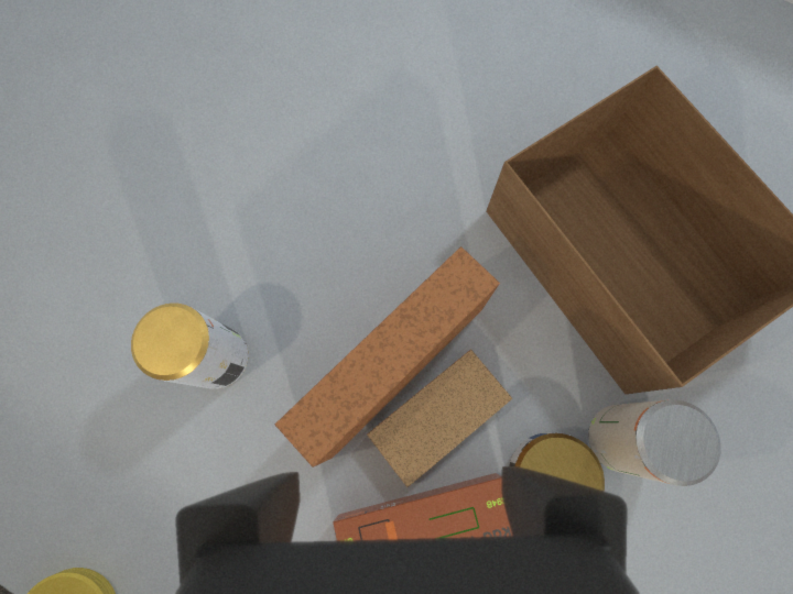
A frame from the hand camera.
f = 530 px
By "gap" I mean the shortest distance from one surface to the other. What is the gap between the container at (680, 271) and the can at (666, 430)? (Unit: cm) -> 1.1
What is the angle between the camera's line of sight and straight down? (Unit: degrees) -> 13
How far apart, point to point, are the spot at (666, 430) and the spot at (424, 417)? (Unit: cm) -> 20.9
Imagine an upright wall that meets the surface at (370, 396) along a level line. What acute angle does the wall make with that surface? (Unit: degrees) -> 90
